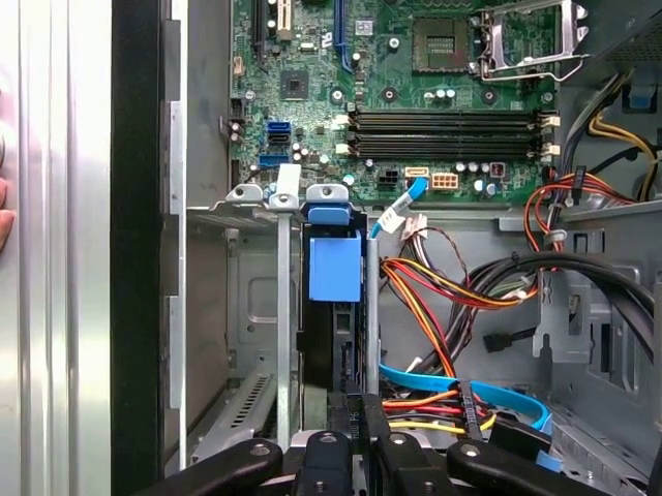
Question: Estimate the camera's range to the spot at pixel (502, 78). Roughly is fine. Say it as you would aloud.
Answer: Thirty centimetres

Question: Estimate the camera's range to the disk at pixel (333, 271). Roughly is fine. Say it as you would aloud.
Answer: Seventeen centimetres

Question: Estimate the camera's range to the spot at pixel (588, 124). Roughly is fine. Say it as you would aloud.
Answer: Twenty-nine centimetres

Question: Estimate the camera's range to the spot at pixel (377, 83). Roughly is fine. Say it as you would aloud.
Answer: Thirty-one centimetres

